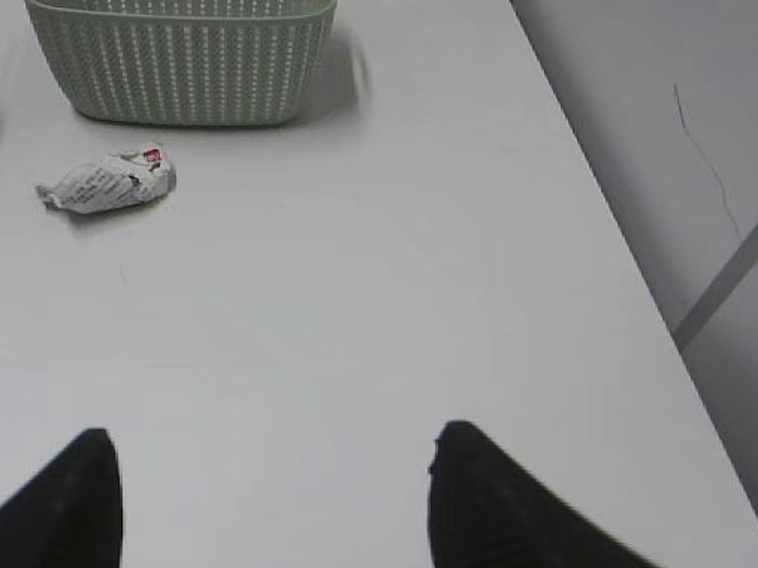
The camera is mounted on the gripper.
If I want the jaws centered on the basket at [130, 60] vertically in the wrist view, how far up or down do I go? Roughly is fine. 37 millimeters up in the tool frame.
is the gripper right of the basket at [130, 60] yes
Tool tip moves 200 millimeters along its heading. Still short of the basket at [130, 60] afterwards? yes
